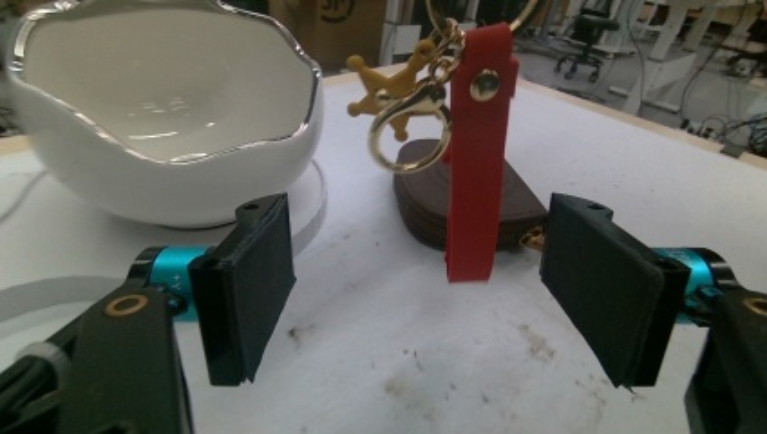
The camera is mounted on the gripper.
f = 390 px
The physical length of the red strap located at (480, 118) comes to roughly 0.09 meters.
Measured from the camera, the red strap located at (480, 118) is 0.12 meters away.
